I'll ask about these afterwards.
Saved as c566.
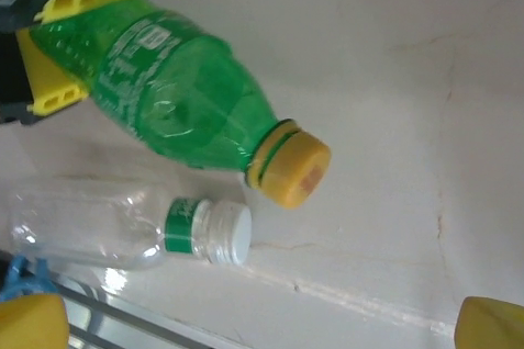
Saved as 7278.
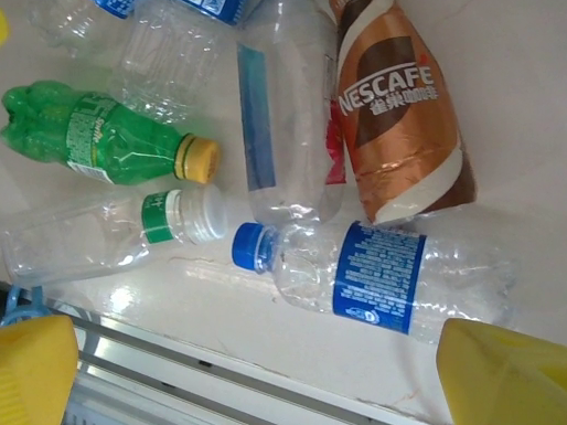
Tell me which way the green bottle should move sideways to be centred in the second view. right
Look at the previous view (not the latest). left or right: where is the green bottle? left
